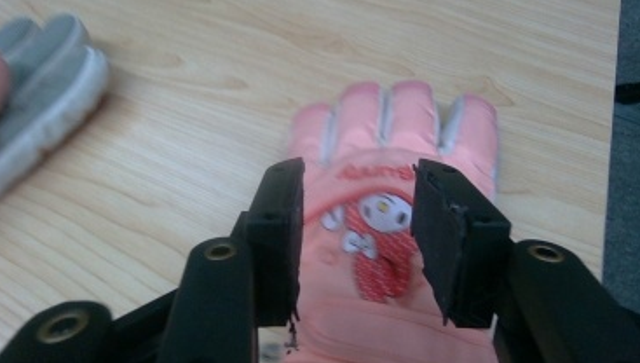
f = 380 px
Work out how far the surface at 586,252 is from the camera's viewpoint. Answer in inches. About 7.8 in
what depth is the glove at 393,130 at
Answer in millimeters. About 181 mm
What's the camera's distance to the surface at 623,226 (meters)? About 0.869 m
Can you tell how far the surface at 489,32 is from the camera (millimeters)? About 278 mm
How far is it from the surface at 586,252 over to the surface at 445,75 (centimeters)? About 13.5 cm
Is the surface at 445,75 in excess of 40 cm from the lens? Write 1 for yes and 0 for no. 0
